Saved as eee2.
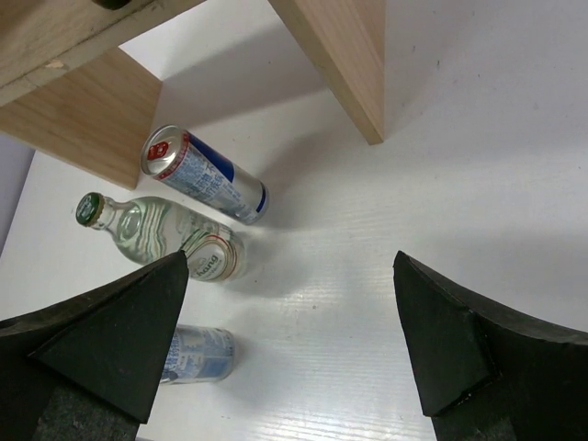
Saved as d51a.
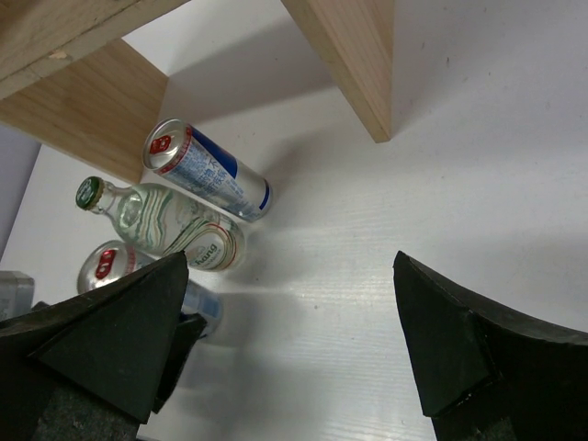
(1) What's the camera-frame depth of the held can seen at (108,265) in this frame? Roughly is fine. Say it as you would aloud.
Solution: Twenty-eight centimetres.
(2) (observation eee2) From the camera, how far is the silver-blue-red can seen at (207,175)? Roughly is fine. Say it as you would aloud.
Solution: Thirty-three centimetres.
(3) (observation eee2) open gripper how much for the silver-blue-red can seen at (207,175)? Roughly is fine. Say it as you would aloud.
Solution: Five centimetres.
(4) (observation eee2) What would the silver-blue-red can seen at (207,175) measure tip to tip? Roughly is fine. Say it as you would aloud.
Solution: Fourteen centimetres.
